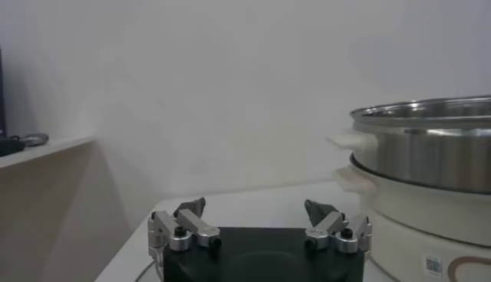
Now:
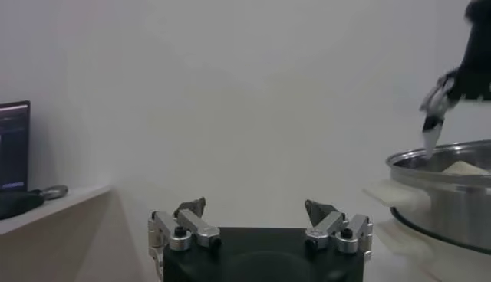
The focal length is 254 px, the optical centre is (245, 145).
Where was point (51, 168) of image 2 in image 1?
[29, 118]
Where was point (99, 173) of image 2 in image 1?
[80, 124]
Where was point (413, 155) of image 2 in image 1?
[376, 110]
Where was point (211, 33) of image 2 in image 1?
out of view
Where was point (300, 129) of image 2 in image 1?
[279, 86]
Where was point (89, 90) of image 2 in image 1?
[64, 37]
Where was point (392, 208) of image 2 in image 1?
[351, 156]
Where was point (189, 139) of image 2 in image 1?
[170, 92]
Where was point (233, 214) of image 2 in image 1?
[212, 167]
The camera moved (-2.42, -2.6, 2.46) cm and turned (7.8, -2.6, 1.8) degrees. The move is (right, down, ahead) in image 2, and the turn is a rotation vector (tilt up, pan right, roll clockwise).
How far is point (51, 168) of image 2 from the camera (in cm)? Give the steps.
Same point in image 1: (29, 118)
Lens distortion: small
With the camera's turn undone = (29, 118) rotated by (-7.8, 2.6, -1.8) degrees = (49, 159)
Disparity in y = 159 - 168 = -9 px, too small to triangulate
Estimated depth ≈ 69.7 cm
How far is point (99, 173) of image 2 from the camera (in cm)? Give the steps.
Same point in image 1: (80, 124)
Lens distortion: small
With the camera's turn undone = (80, 124) rotated by (-7.8, 2.6, -1.8) degrees = (96, 164)
Disparity in y = 164 - 173 = -9 px, too small to triangulate
Estimated depth ≈ 68.7 cm
